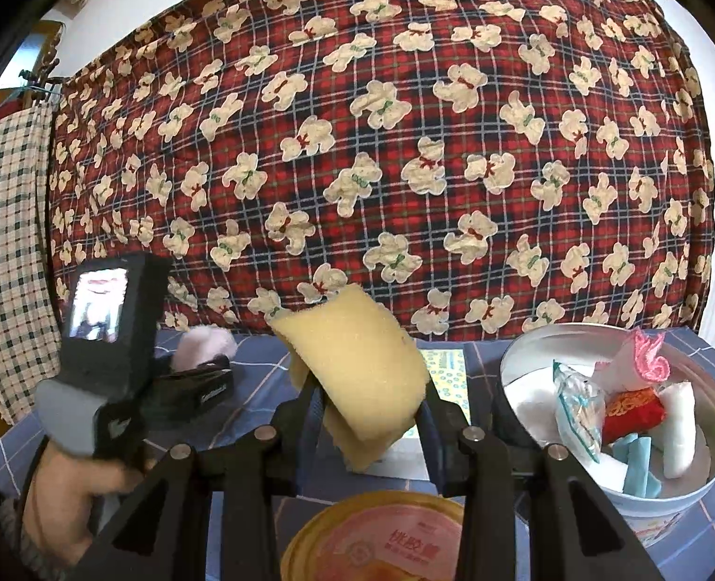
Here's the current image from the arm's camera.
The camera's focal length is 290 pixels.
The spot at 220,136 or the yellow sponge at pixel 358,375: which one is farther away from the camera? The spot at 220,136.
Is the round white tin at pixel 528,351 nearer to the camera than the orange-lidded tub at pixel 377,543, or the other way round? The orange-lidded tub.
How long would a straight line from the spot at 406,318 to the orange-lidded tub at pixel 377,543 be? 338 mm.
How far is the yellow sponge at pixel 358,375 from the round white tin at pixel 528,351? 266 mm.
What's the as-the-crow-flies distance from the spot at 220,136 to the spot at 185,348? 307 mm.
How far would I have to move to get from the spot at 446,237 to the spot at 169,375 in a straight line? 346 mm.
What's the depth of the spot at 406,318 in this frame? 419 mm.
